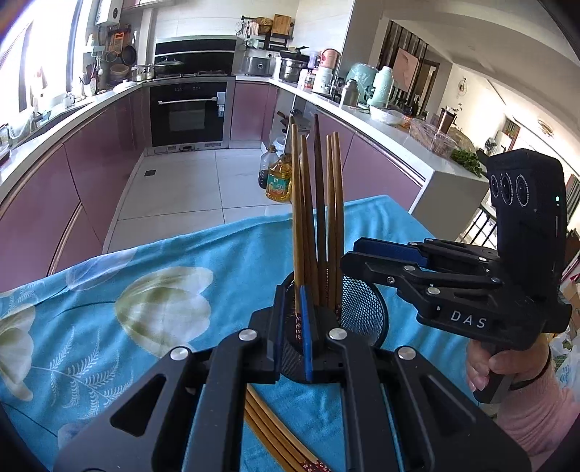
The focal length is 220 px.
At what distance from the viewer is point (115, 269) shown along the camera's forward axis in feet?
0.724

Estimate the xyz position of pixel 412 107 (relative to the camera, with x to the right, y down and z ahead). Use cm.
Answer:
(147.2, -155.1, 212.4)

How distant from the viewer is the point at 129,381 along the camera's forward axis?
5.65 inches

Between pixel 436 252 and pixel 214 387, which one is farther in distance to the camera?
pixel 436 252

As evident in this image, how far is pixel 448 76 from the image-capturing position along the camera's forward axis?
2795 mm

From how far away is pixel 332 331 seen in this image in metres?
0.081

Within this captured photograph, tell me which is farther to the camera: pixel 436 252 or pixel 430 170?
pixel 430 170

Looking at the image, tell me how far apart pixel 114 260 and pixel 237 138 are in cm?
220.8

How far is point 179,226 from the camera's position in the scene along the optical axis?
4.249 feet

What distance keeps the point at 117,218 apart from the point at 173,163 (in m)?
0.843

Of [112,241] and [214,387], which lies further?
[112,241]

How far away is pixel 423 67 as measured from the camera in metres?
2.669

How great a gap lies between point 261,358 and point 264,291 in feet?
0.645

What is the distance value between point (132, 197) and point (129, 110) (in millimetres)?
741

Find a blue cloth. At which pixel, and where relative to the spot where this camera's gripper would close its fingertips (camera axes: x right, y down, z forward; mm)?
(152, 291), offset (-169, 34, 96)

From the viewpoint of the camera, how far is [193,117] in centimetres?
180.9

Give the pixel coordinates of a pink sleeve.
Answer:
(537,414)

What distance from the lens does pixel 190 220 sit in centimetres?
136.0

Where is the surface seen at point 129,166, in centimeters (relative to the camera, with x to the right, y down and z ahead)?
(-137.1, -57.4, 144.9)
